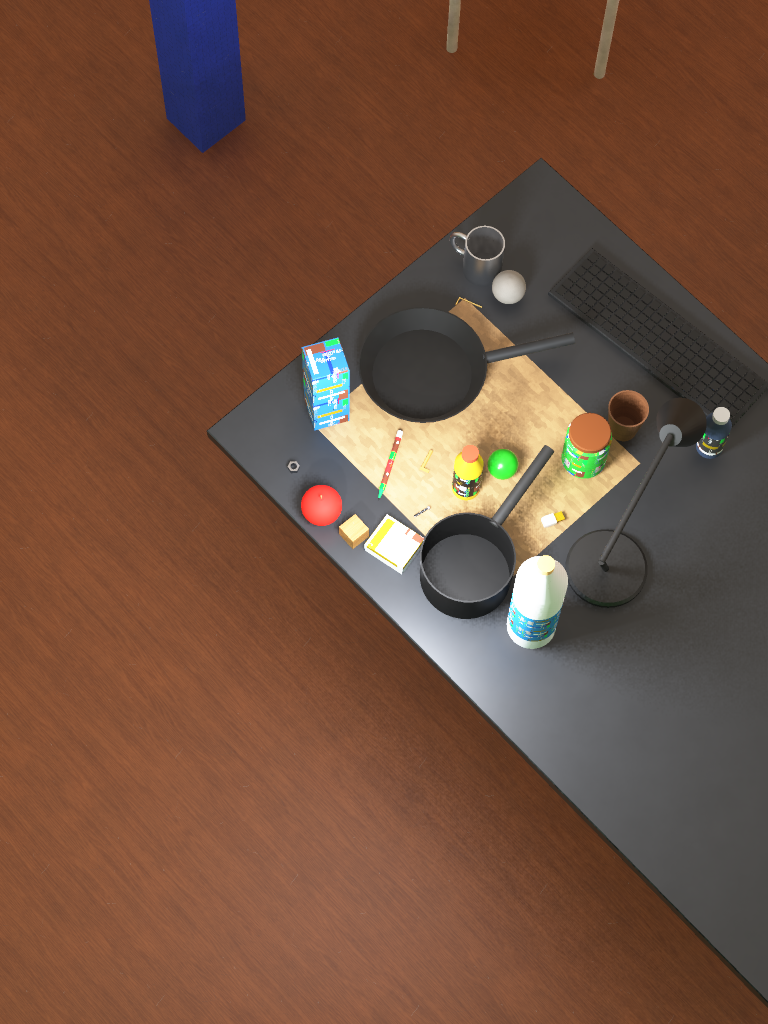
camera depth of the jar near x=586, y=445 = 375 centimeters.
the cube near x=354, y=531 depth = 378 centimeters.
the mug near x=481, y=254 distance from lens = 404 centimeters.
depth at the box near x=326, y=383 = 373 centimeters.
